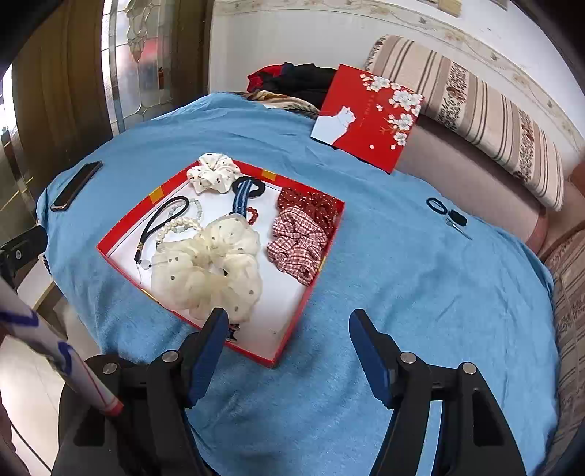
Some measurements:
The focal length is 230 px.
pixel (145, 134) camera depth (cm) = 47.6
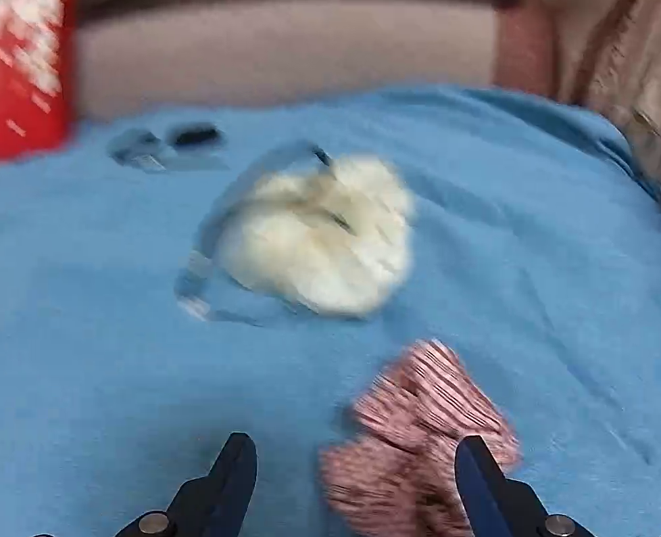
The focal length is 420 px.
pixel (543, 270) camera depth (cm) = 26.0
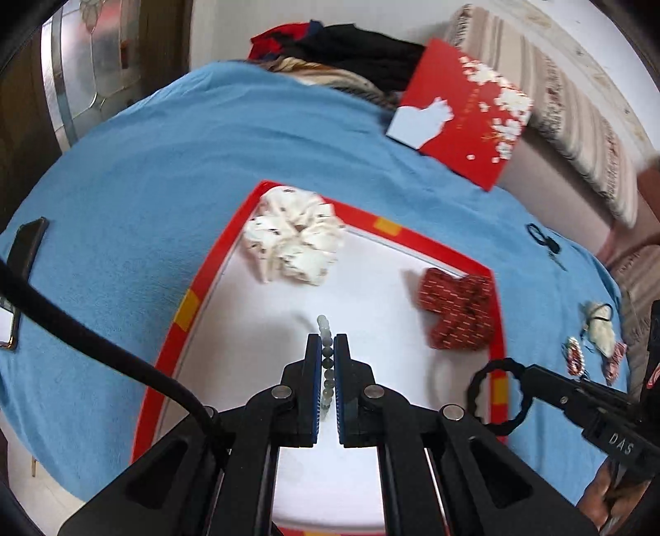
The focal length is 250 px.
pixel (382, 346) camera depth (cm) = 19.1
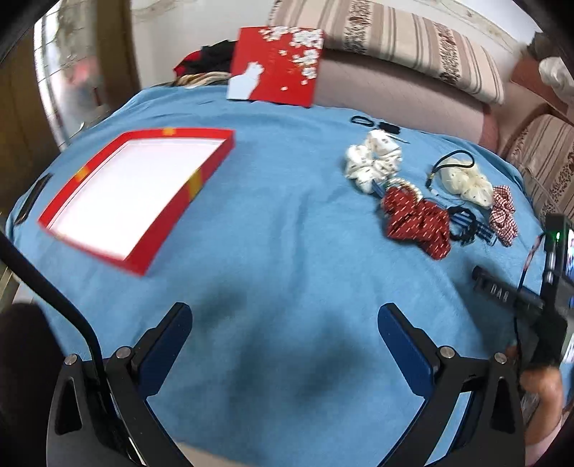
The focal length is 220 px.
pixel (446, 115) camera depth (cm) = 44.6
